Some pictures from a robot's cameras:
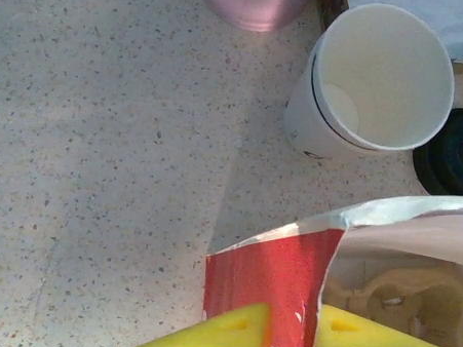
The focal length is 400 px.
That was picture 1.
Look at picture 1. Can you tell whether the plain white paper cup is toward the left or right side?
Right
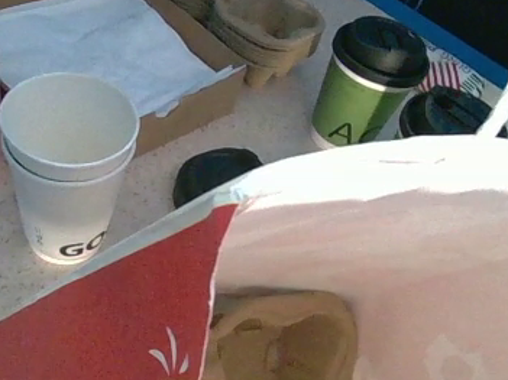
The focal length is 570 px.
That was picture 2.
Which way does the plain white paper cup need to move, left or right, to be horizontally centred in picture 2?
Right
